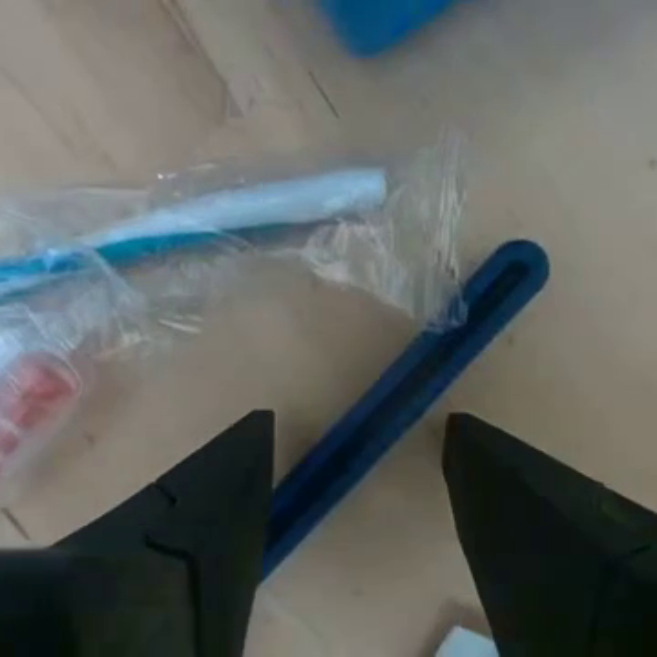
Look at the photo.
1. The gripper is over the dark blue razor at (413, 411) and must go to the wrapped blue-white toothbrush at (103, 247). Which way across the image should it move, left or right?
[a] left
[b] right
a
2. If the picture were gradually cropped from its right side, which of the wrapped blue-white toothbrush at (103, 247) or the dark blue razor at (413, 411) would survive longer?
[a] the wrapped blue-white toothbrush
[b] the dark blue razor
a
